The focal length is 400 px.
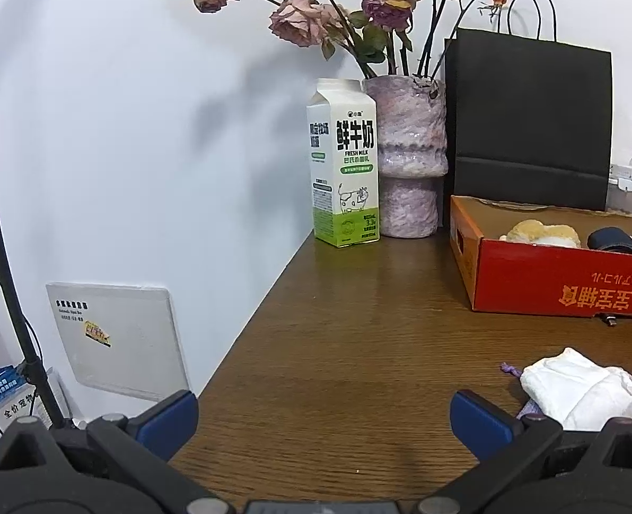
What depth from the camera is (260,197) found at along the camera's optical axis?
2.406 ft

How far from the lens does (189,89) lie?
2.263ft

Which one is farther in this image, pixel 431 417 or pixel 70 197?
pixel 70 197

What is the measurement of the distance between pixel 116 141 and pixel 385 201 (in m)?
0.582

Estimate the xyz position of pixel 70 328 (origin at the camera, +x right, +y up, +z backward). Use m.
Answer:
(-0.688, -0.183, -0.942)

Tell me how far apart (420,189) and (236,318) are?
0.477 metres

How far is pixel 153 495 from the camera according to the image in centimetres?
5.8

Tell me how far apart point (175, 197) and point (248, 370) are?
57.9 cm

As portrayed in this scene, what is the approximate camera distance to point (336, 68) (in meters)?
0.632

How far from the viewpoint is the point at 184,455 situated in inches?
7.77

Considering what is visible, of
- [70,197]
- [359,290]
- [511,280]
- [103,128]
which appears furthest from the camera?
[70,197]

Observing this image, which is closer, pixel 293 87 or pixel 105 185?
pixel 293 87

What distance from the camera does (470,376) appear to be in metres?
0.257

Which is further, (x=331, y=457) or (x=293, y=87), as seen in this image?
(x=293, y=87)

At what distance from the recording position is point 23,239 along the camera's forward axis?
89.5 centimetres

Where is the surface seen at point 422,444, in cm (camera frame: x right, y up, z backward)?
(6.0, -10.5, -20.0)

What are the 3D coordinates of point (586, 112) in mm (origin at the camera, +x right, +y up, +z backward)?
(395, 225, -459)

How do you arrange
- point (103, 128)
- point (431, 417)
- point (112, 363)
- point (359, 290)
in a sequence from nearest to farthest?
point (431, 417) → point (359, 290) → point (103, 128) → point (112, 363)

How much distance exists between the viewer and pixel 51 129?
0.771 m

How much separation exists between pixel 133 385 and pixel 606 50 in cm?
133.6

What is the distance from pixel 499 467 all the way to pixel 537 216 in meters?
0.533

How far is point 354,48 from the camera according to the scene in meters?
0.506

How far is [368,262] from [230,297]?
0.413m
